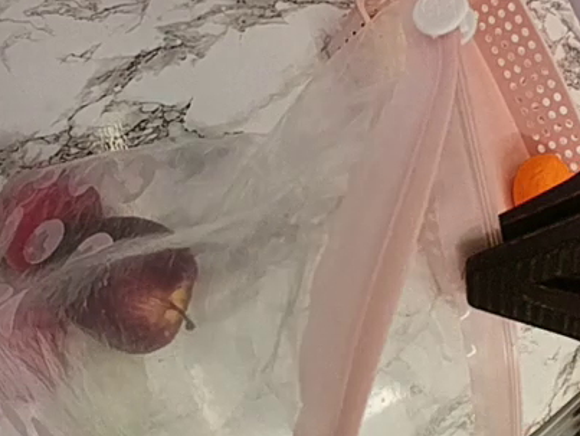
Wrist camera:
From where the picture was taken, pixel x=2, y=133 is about 32.1 centimetres away.
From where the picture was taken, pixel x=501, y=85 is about 49.2 centimetres away.
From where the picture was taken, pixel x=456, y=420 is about 42.2 centimetres away.
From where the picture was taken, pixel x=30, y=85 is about 33.3 centimetres away.
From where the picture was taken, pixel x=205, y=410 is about 33.7 centimetres away.
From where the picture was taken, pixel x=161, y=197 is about 35.7 centimetres away.
